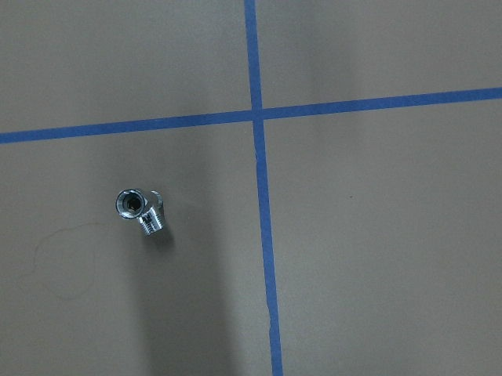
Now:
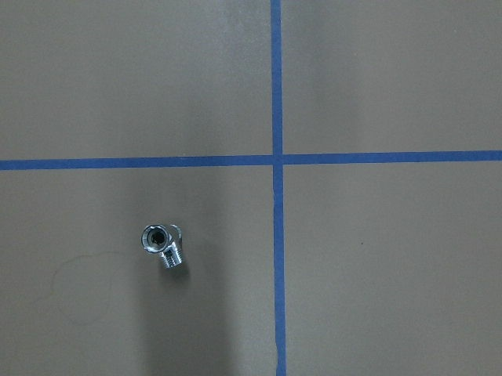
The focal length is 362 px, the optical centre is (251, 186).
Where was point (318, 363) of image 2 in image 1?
[312, 322]
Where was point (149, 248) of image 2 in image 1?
[124, 214]
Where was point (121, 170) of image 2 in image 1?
[95, 137]
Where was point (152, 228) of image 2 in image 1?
[126, 193]
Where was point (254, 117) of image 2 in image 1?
[230, 71]
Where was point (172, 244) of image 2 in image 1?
[151, 209]
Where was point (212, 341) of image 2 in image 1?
[203, 306]
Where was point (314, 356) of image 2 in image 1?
[308, 316]
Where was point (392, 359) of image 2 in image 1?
[388, 315]
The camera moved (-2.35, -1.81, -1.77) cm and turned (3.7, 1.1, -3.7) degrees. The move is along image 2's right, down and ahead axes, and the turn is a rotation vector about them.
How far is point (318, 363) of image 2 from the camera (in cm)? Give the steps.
Match in image 1: (312, 322)
Lens distortion: small
With the camera's turn undone = (312, 322) rotated by (-3.7, -1.1, 3.7) degrees = (297, 352)
Parallax in x = 297 - 318 = -21 px
Pixels from centre = 297 - 251 = 46 px
Depth = (focal length * move right - pixels from centre * move ahead) / parallax = (362 * (-2.35) - 46 * (-1.77)) / (-21) = (-850.7 - (-81.42)) / (-21) = -769.28 / (-21) = 36.6 cm
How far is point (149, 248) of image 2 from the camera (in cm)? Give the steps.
Match in image 1: (124, 214)
Lens distortion: small
With the camera's turn undone = (124, 214) rotated by (-3.7, -1.1, 3.7) degrees = (113, 229)
Parallax in x = 113 - 149 = -36 px
Pixels from centre = 113 - 251 = -138 px
Depth = (focal length * move right - pixels from centre * move ahead) / parallax = (362 * (-2.35) - (-138) * (-1.77)) / (-36) = (-850.7 - 244.26) / (-36) = -1094.96 / (-36) = 30.4 cm
